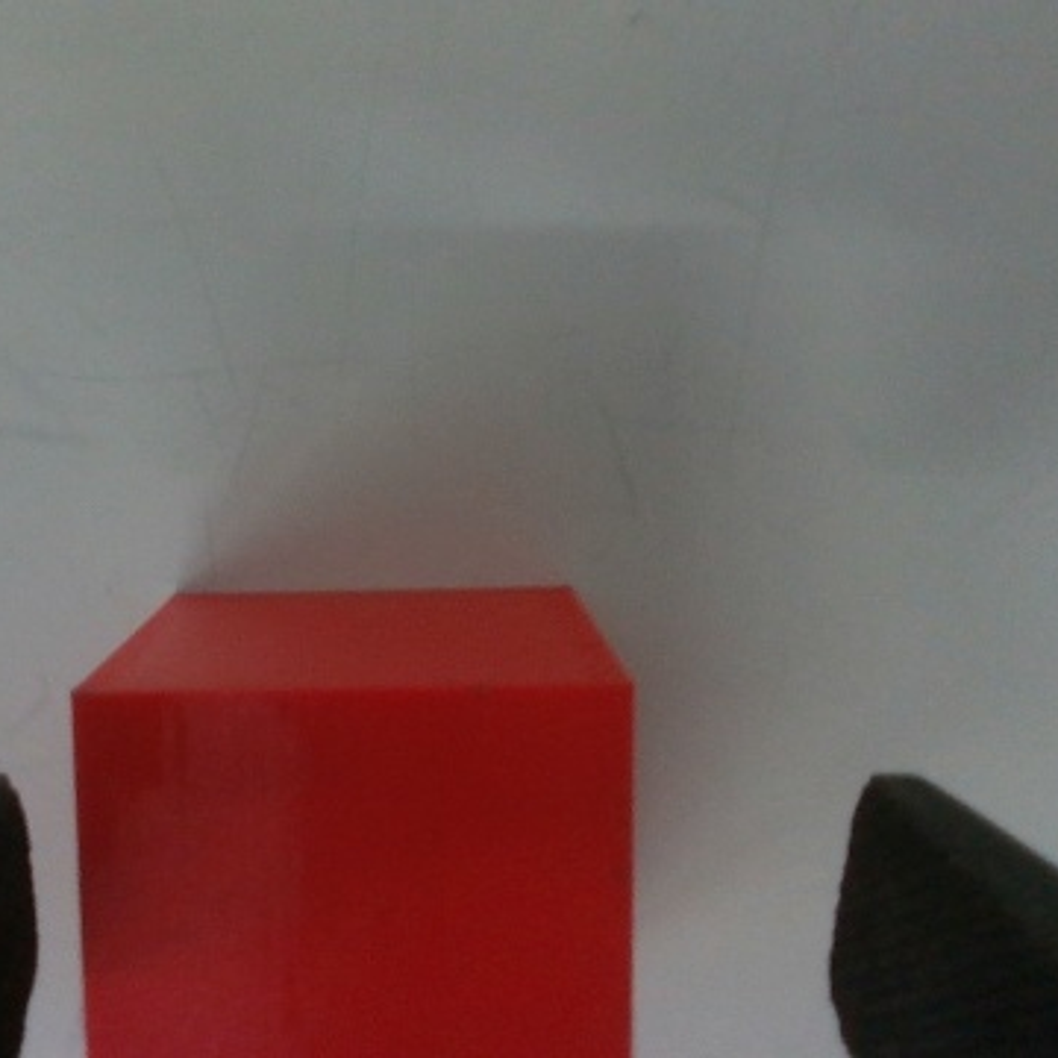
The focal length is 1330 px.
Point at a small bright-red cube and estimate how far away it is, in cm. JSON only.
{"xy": [354, 818], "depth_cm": 11.6}
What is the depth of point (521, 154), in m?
0.161
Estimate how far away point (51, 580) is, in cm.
16.9
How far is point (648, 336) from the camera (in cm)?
16.4
